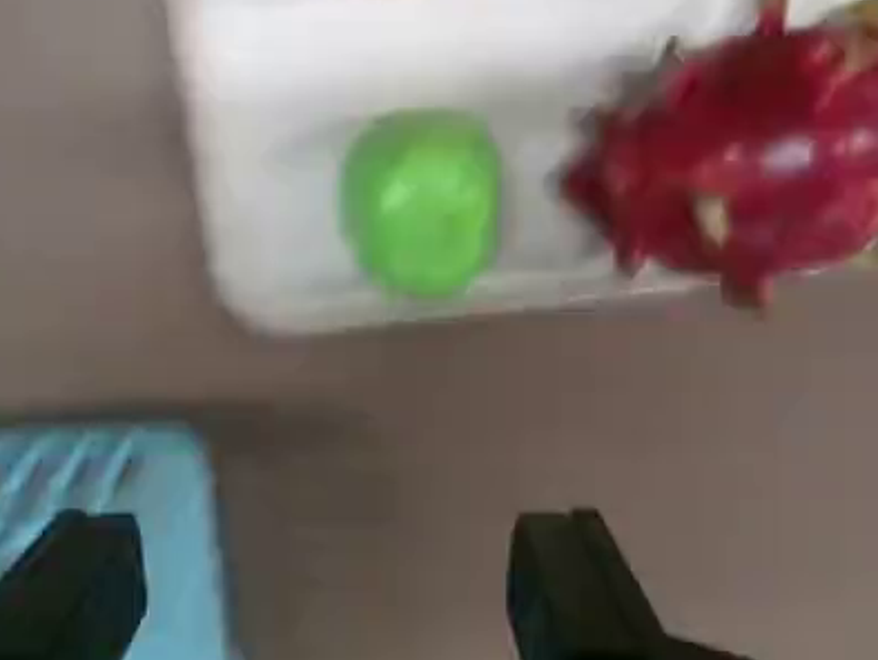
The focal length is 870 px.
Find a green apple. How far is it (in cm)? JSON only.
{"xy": [422, 170], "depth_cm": 31.5}
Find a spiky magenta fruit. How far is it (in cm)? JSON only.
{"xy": [785, 143], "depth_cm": 30.0}
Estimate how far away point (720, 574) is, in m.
0.444
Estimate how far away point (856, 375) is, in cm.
41.8
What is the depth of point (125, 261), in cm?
38.4
